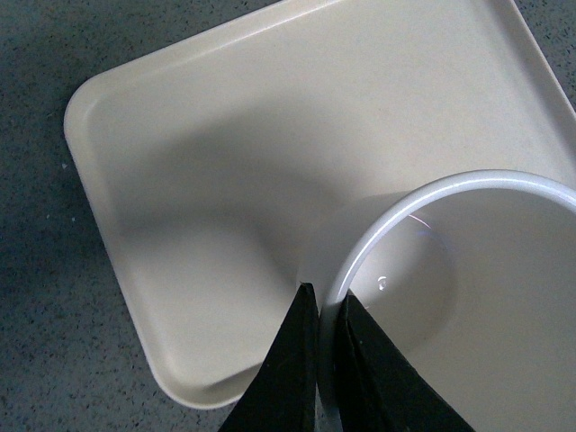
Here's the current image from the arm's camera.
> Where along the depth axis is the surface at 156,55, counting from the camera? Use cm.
The range from the camera to the surface at 156,55 is 23.3 cm.
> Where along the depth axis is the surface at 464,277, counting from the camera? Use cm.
The range from the camera to the surface at 464,277 is 16.4 cm.
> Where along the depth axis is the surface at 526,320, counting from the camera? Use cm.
The range from the camera to the surface at 526,320 is 13.1 cm.
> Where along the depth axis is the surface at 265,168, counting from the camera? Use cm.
The range from the camera to the surface at 265,168 is 22.3 cm.
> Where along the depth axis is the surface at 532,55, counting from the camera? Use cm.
The range from the camera to the surface at 532,55 is 23.5 cm.
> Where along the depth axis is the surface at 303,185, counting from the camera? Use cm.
The range from the camera to the surface at 303,185 is 22.1 cm.
